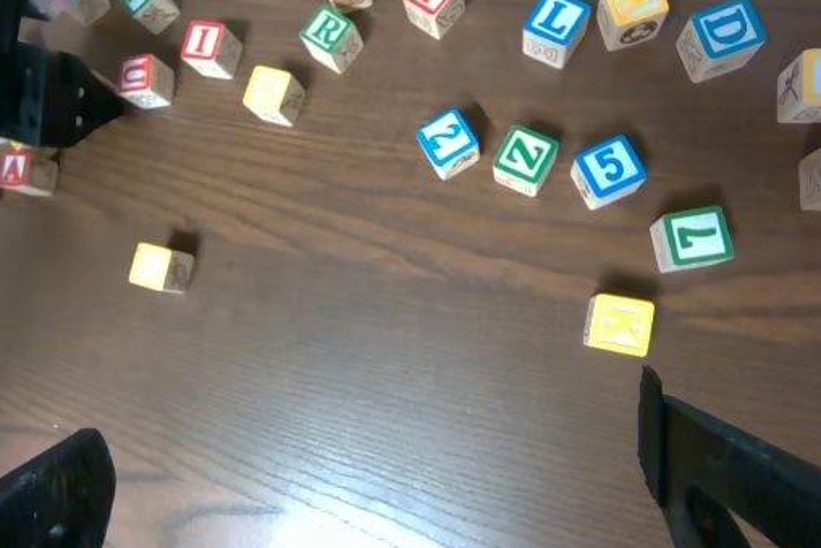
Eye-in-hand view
[request] In the camera view, is neither 'the gripper is left of the blue-faced cube at (555, 26)' nor 'the blue-faced cube at (555, 26) is right of the gripper' false?
[reply] yes
[request] Laying a cloth over one half of the frame, left or right, which half leaves the blue-faced cube at (555, 26) covered?
[reply] right
